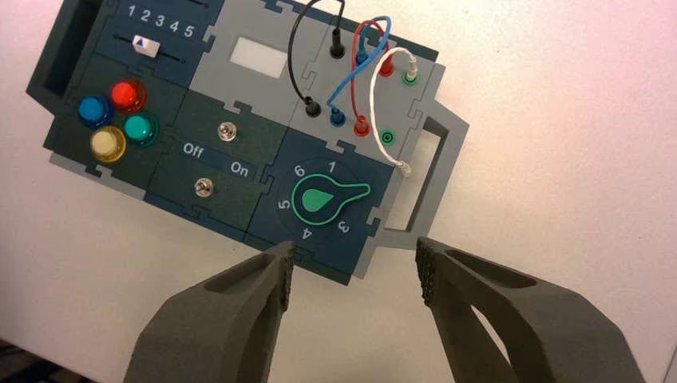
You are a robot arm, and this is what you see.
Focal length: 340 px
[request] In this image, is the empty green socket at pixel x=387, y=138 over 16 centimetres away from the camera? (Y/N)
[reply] Y
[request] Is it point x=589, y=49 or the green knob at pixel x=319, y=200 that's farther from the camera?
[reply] Point x=589, y=49 is further.
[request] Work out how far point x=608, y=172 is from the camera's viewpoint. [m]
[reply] Its depth is about 0.365 metres.
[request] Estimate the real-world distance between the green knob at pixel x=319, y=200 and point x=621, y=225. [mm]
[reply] Around 330 millimetres.
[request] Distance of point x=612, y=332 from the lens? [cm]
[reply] I'd estimate 7.1 centimetres.
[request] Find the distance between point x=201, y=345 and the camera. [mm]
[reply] 69 millimetres, roughly.
